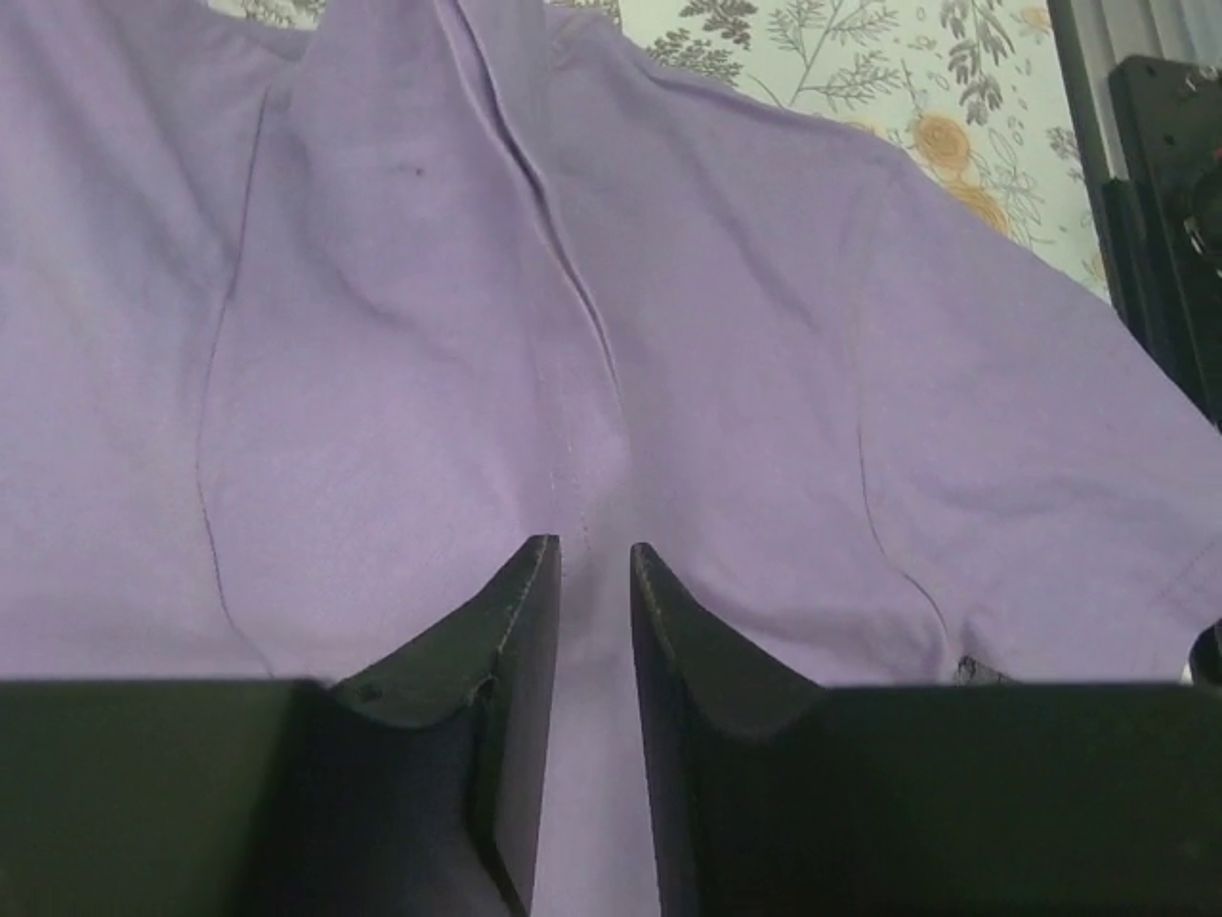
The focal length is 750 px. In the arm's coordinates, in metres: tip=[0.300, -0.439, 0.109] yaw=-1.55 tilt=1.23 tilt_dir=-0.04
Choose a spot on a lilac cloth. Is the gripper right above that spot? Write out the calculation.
Lilac cloth: pixel (405, 291)
Where the gripper would land: (541, 620)
Error right in the picture ~ -0.050 m
Error up in the picture ~ 0.106 m
Picture right, in the arm's axes = (cos(yaw), sin(yaw)) = (cos(-1.55), sin(-1.55)) = (0.021, -1.000)
Picture up, in the arm's axes = (-sin(yaw), cos(yaw)) = (1.000, 0.021)
Move = error right * picture right + error up * picture up = -0.050 * (0.021, -1.000) + 0.106 * (1.000, 0.021) = (0.105, 0.052) m
Goal = tip + move = (0.300, -0.439) + (0.105, 0.052) = (0.405, -0.387) m
Length of the move = sqrt(0.105**2 + 0.052**2) = 0.117 m
Lined up (within 0.02 m)? 0.117 >= 0.02, so no
